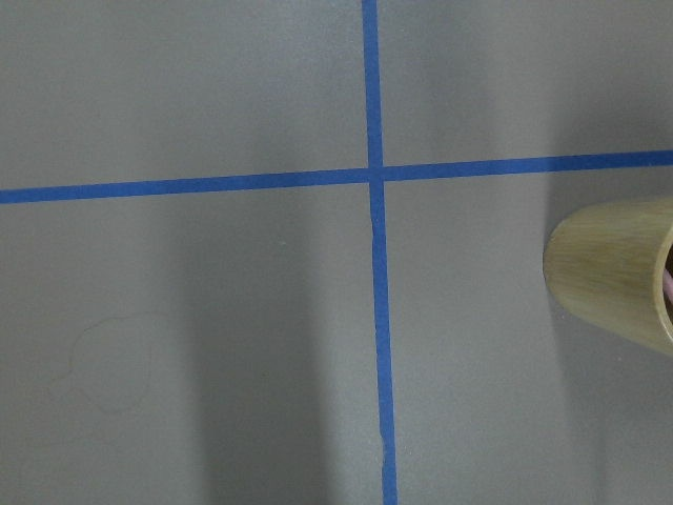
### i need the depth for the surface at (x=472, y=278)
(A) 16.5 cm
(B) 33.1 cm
B

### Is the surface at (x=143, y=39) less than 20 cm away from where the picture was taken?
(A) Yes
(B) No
B

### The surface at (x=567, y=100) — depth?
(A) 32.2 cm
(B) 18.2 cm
A

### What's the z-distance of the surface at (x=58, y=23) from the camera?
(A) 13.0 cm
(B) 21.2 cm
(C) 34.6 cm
C

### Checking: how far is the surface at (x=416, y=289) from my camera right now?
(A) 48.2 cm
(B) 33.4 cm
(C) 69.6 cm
B

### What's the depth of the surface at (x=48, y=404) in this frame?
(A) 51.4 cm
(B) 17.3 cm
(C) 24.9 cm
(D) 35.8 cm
D

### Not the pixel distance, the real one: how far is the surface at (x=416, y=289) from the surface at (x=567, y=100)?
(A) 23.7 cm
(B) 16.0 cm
B

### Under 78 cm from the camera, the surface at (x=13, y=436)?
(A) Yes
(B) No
A

